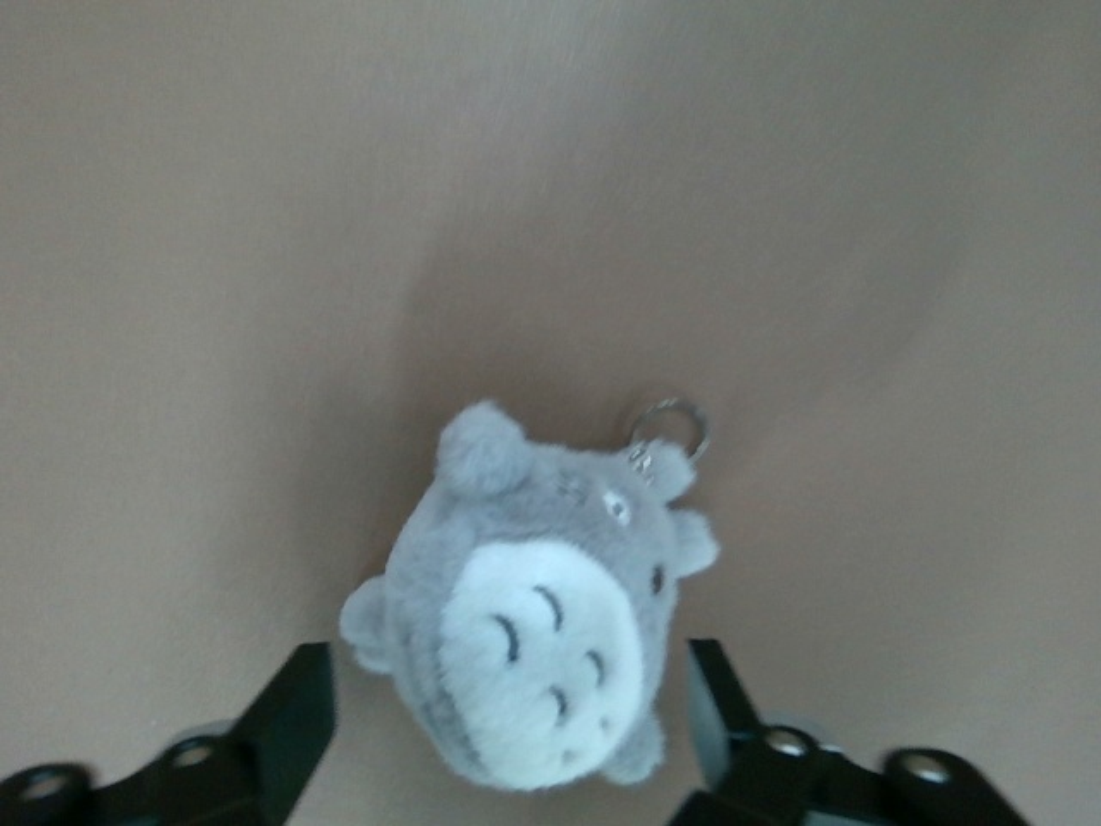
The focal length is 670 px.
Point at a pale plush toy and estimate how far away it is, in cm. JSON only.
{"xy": [518, 611], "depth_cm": 13.4}
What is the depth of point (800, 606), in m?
0.229
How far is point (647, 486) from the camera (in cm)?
17.2
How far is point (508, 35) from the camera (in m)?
0.179
